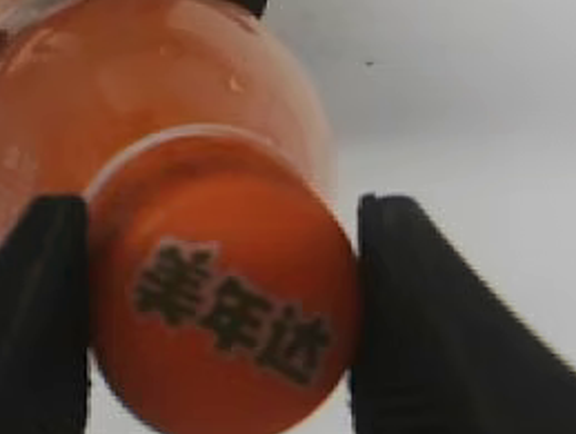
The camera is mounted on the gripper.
Please report the distance between the lens and the orange cap @ (x=227, y=314).
Options: 5.2 centimetres | 11.0 centimetres | 7.6 centimetres | 3.6 centimetres
11.0 centimetres
Camera distance of pixel (x=201, y=297)?
Options: 10.9 centimetres | 6.6 centimetres
10.9 centimetres
Next, the distance between pixel (x=1, y=279) and the orange cap @ (x=227, y=314).
2.3 centimetres
Camera distance of pixel (x=174, y=339)?
Options: 11.0 centimetres | 25.4 centimetres | 16.7 centimetres | 7.3 centimetres
11.0 centimetres
How far into the scene is pixel (x=465, y=330), counting from the camera?
Options: 15.3 centimetres | 9.2 centimetres
9.2 centimetres
From the camera, how far is pixel (x=103, y=261)?
Options: 11.2 centimetres | 46.7 centimetres | 95.4 centimetres | 22.8 centimetres
11.2 centimetres
What's the depth of pixel (x=236, y=234) in this frame?
Options: 17.7 centimetres | 10.9 centimetres | 28.7 centimetres
10.9 centimetres
